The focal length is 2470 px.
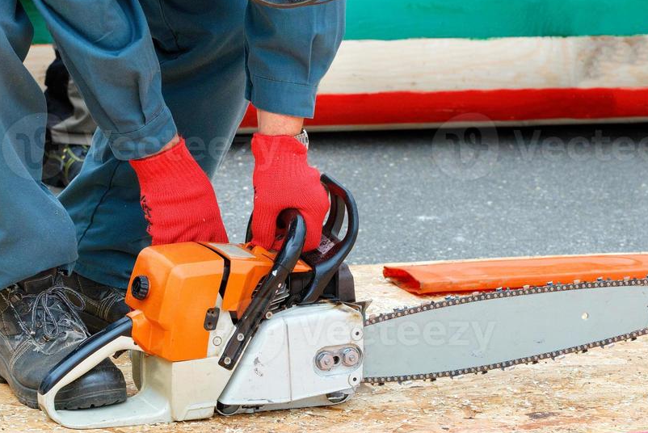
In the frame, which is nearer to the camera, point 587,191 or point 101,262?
point 101,262

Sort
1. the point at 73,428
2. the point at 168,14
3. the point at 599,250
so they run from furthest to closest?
the point at 599,250
the point at 168,14
the point at 73,428

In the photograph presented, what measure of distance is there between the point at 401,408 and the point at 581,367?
1.76 ft

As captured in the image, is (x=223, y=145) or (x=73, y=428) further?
(x=223, y=145)

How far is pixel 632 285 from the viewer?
4.33m

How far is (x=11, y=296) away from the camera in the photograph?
432cm

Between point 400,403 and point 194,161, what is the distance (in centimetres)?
58

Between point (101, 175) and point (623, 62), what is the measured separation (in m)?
4.26

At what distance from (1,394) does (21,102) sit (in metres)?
0.53

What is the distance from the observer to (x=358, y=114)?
8.74m

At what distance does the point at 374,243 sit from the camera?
722 centimetres

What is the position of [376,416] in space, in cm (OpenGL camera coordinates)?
(9, -33, -415)

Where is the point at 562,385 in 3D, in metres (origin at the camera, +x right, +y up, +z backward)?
(0.43, -0.30, -4.42)

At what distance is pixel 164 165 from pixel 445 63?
15.5 ft

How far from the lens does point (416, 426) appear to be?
404 centimetres

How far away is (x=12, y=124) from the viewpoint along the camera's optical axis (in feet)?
13.6

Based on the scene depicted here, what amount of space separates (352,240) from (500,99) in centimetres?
487

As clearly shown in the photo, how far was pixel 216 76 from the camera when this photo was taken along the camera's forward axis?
4.82 meters

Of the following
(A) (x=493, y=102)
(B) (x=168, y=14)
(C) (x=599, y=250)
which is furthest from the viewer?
(A) (x=493, y=102)

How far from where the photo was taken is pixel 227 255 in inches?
151

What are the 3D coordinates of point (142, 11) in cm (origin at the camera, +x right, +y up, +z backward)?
(-32, 36, -430)

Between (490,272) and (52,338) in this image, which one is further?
(490,272)

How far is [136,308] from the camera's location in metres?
3.91
